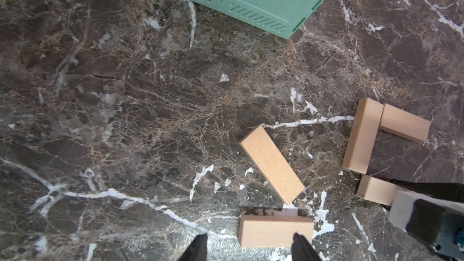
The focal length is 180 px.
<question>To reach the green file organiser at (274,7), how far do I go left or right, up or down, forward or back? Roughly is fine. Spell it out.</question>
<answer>twenty-three millimetres right, then one hundred nineteen millimetres up, then one hundred forty-two millimetres forward</answer>
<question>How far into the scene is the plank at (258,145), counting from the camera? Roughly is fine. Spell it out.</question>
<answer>one hundred ninety-six millimetres</answer>
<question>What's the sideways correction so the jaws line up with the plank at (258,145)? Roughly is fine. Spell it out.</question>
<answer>nine millimetres right</answer>
